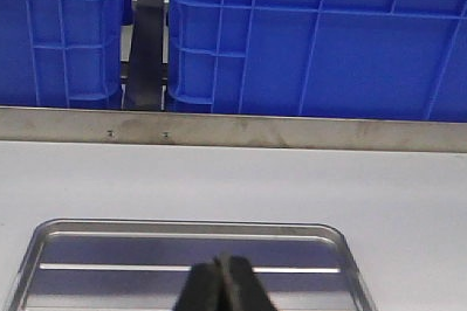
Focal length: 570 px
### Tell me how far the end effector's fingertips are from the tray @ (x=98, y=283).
roughly 29.6 centimeters

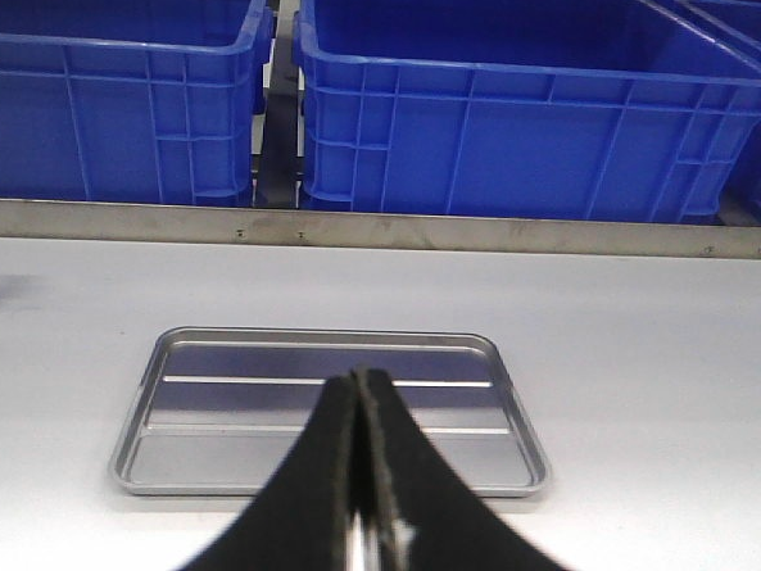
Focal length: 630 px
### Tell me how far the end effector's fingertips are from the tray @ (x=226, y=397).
roughly 29.7 centimeters

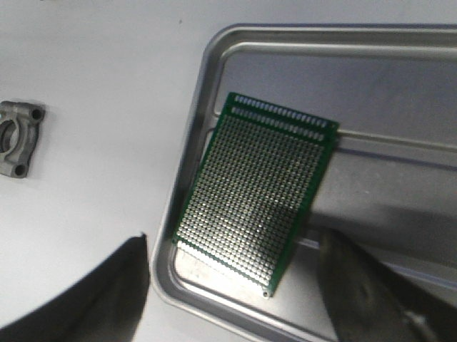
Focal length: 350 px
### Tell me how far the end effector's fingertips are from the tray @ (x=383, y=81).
roughly 10.7 centimeters

